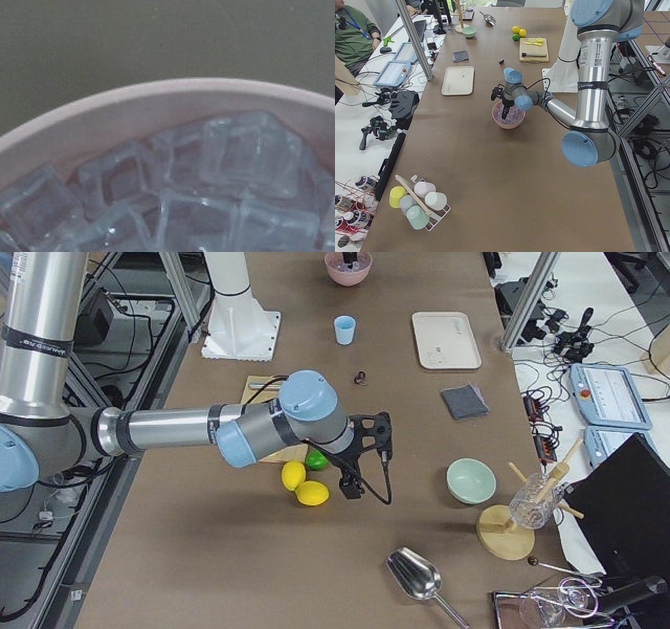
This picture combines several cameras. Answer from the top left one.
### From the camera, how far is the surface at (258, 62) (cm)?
22.9 centimetres

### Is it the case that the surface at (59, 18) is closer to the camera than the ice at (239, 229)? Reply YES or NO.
NO

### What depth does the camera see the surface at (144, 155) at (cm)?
16.6 centimetres

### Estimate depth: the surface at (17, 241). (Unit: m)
0.157 metres

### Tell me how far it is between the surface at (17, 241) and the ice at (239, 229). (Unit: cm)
6.9 centimetres

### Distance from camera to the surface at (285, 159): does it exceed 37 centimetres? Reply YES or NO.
NO

